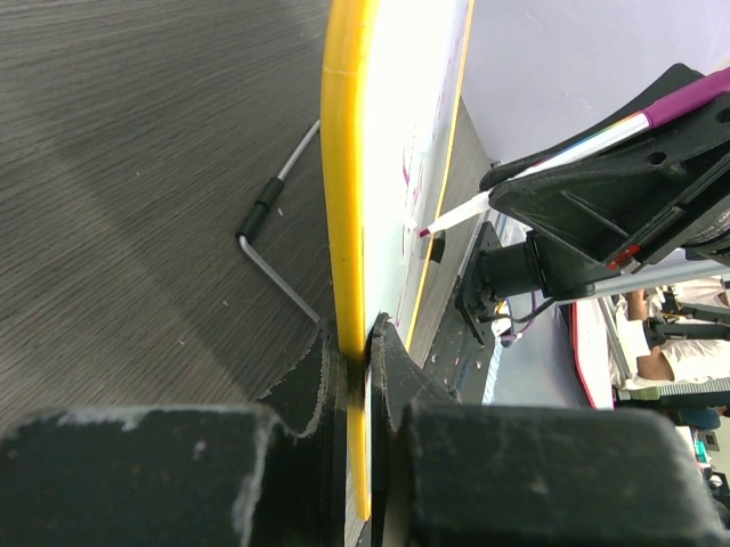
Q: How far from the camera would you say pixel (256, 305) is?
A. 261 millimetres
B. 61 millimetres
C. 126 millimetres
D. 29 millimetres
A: A.
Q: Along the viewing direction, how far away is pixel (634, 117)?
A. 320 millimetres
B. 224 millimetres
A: B.
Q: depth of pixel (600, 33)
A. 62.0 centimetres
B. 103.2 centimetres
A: A.
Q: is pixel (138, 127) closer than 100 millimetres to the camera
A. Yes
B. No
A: B.
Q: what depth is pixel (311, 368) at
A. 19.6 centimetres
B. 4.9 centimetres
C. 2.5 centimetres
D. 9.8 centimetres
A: D.
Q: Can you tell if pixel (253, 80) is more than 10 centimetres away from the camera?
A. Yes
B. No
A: A.
